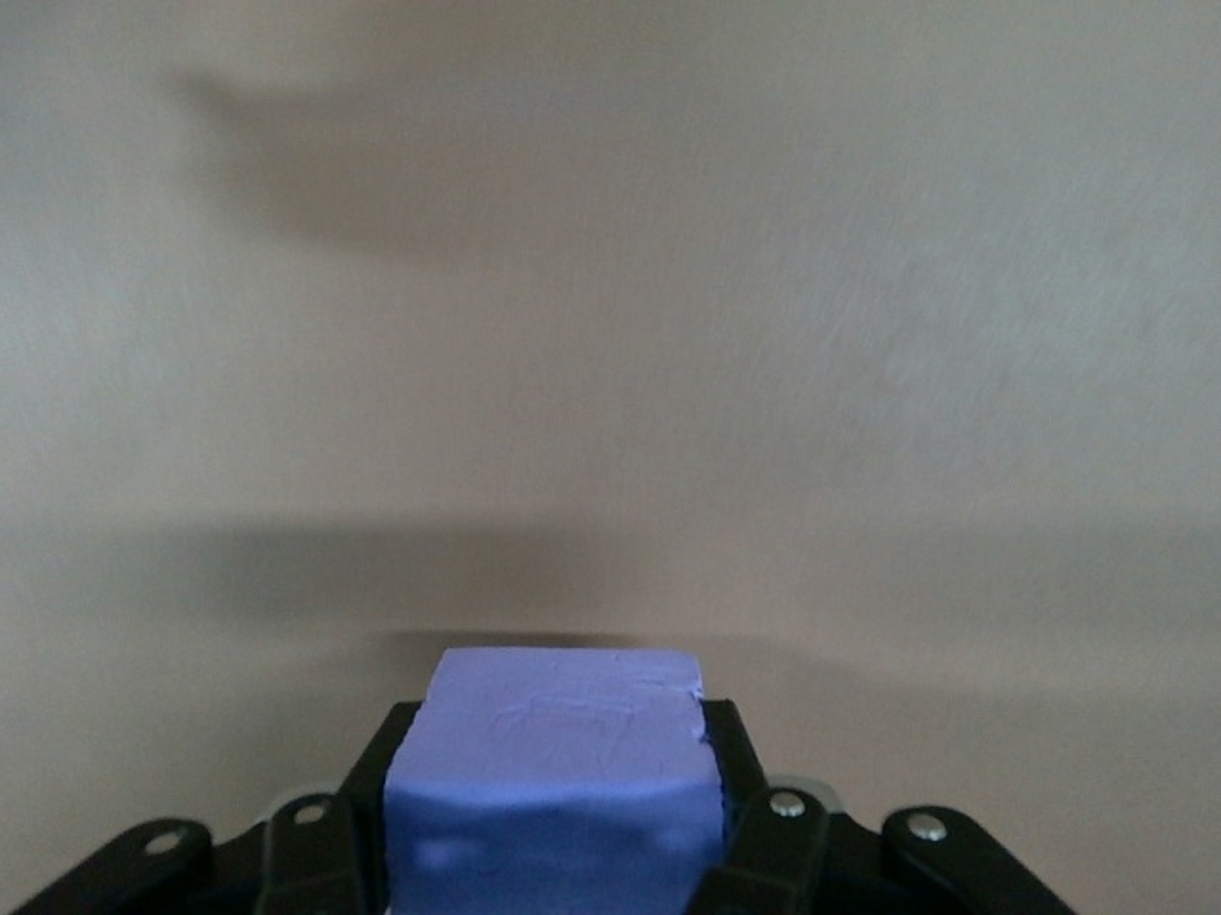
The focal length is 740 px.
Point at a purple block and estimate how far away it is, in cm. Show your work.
Pixel: (554, 782)
Edges: (386, 781), (720, 781)
Span in the image = 720 - 386 = 334 px
Physical span ~ 5.5 cm
Distance from the camera = focal length * physical span / span in the image = 740 * 5.5 / 334 = 12.2 cm
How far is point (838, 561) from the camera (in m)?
0.226
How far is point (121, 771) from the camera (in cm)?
24.3
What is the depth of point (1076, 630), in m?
0.221
